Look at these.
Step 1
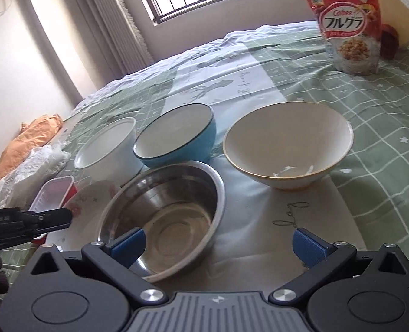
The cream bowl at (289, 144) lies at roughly 11 inches from the camera.
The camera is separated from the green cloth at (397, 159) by 8 inches.
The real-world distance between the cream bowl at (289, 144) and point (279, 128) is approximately 1 inch.
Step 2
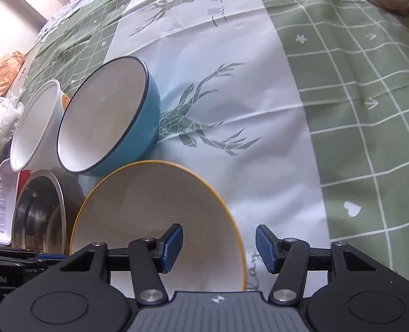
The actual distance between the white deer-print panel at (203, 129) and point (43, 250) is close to 12 inches.
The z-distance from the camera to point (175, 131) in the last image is 10 inches.
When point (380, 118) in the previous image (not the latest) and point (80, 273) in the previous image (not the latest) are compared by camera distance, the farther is point (380, 118) in the previous image (not the latest).
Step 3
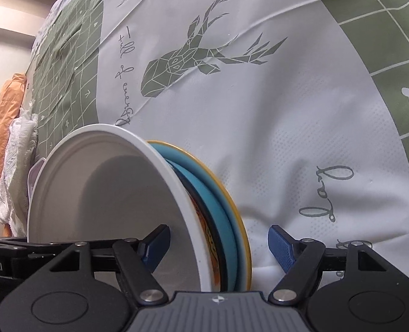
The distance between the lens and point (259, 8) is 6 inches.
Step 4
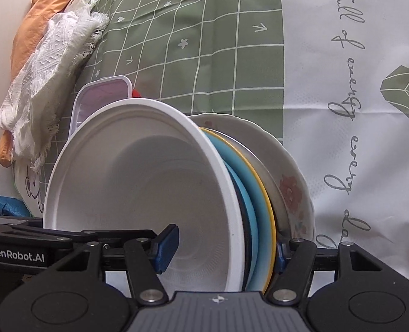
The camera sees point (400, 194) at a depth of 5 inches.
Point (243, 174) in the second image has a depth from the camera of 8 inches.
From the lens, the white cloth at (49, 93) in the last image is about 13 inches away.
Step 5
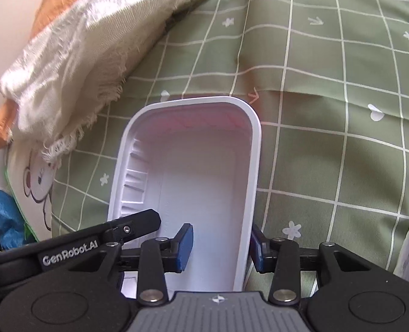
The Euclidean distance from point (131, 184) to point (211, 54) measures 6 inches.
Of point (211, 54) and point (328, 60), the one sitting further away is point (211, 54).
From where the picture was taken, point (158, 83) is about 9 inches away.
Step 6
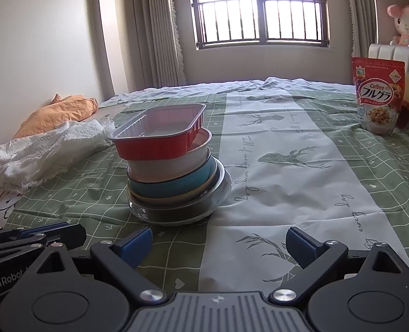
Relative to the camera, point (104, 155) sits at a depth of 25 inches.
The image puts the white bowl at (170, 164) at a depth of 12 inches.
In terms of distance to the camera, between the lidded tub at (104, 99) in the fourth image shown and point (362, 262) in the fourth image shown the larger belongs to the lidded tub at (104, 99) in the fourth image shown.
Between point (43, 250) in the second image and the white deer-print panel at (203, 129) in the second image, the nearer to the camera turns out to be the white deer-print panel at (203, 129) in the second image.
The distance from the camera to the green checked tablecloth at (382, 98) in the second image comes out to 6 inches.
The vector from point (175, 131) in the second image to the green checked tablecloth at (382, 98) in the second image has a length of 9 inches.
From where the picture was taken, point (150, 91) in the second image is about 8 inches away.
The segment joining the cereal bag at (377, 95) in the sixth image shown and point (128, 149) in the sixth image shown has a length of 29 inches.
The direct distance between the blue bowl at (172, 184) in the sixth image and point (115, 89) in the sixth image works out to 73 inches.
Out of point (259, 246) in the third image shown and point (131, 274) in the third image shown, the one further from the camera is point (259, 246) in the third image shown.
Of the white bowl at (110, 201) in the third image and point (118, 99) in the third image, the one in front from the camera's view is the white bowl at (110, 201) in the third image.
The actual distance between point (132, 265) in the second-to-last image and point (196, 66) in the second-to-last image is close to 8 inches.
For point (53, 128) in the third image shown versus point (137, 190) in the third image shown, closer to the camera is point (137, 190) in the third image shown.
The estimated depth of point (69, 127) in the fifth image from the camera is 10 inches.
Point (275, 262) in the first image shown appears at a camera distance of 8 inches.
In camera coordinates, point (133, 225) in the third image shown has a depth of 6 inches.
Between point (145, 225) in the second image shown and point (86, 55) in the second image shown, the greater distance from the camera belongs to point (86, 55) in the second image shown.
